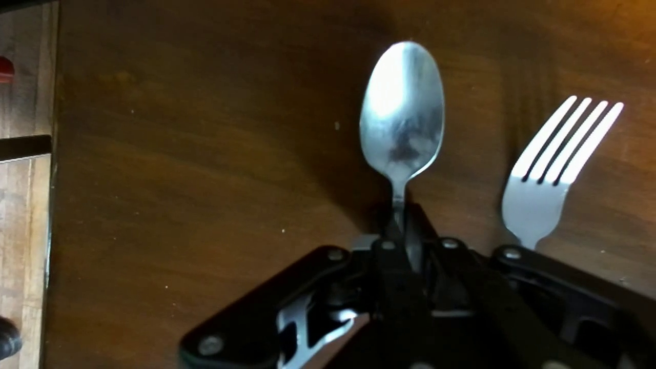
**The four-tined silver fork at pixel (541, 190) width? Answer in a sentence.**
My estimate is 2.7 cm.

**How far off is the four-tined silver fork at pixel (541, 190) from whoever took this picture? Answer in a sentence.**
That's 16.7 cm.

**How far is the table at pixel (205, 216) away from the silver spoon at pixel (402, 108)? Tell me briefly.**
~10.0 cm

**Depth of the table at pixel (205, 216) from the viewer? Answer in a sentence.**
The depth is 17.3 cm.

